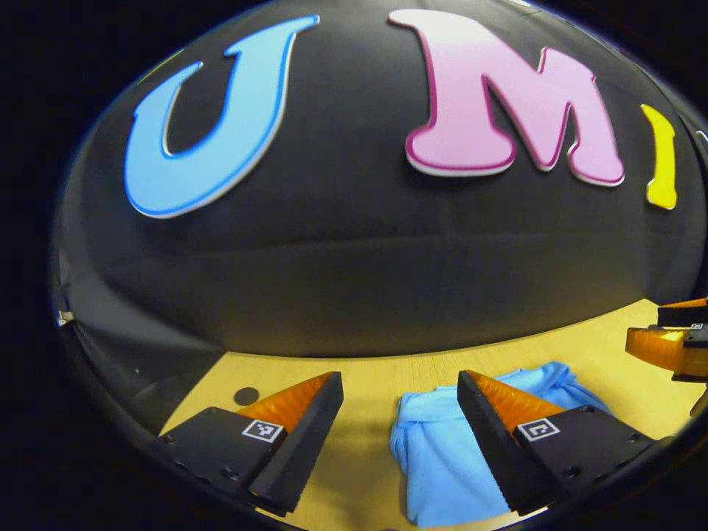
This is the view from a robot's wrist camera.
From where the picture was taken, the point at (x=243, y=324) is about 36.2 centimeters away.
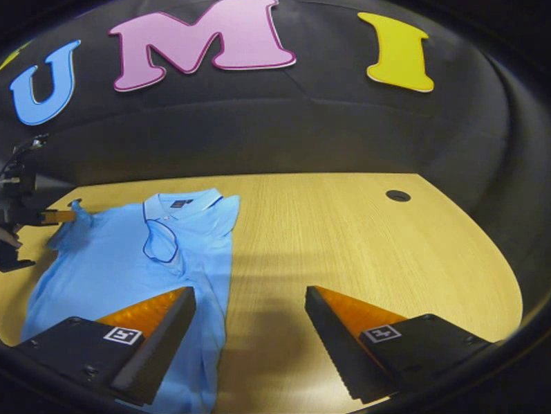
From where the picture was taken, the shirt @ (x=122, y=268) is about 28.9 centimeters away.
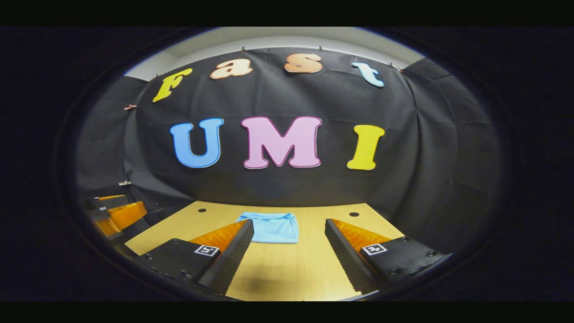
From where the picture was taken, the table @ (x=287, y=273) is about 35.2 centimeters away.
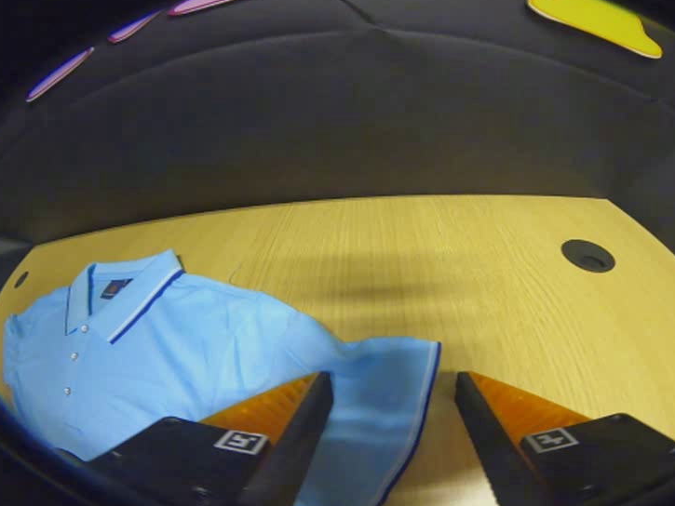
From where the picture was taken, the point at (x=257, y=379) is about 17.3 centimeters away.
